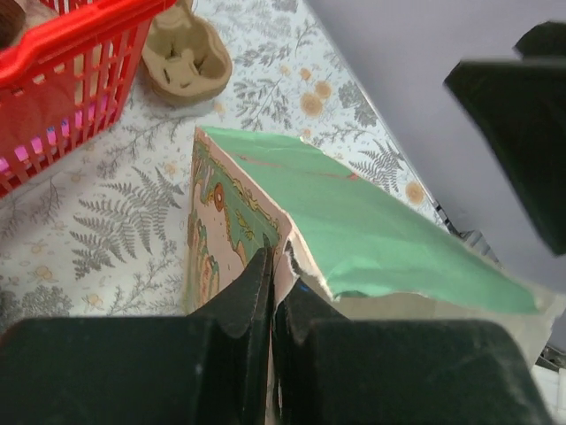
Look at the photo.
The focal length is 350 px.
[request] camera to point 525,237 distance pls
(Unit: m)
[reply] Its depth is about 0.589 metres.
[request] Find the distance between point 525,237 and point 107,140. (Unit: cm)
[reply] Roughly 67.0 centimetres in a straight line.
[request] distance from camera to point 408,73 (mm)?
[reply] It's 578 millimetres away.
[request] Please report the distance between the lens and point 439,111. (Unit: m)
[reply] Somewhere near 0.572 metres.
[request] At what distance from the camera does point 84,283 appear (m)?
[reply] I'd estimate 0.380 metres.
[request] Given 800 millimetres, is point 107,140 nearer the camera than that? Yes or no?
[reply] yes
